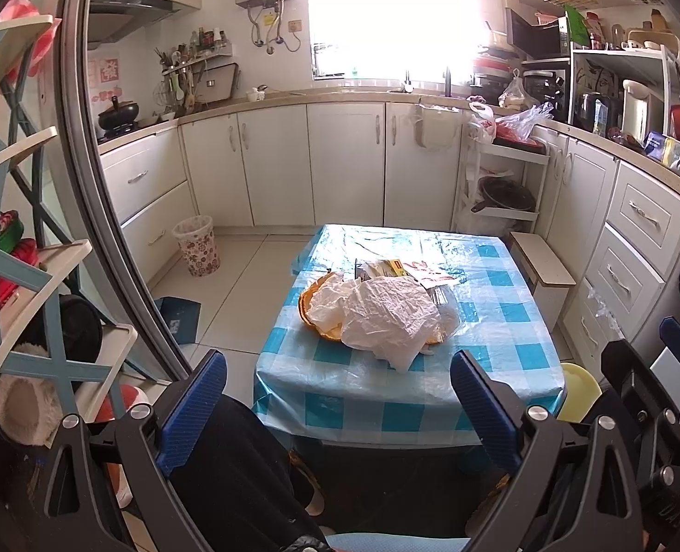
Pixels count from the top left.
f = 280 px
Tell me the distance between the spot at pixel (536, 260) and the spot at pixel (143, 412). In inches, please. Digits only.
46.4
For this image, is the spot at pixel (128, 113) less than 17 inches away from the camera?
No
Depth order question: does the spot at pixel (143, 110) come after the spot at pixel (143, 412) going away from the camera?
Yes
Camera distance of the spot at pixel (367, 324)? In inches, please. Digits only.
15.3
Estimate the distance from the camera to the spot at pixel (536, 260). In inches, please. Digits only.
35.8
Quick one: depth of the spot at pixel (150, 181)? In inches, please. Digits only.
44.6
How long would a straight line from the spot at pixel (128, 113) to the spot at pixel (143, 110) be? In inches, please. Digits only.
23.7
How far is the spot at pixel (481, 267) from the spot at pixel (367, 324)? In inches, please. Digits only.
14.7
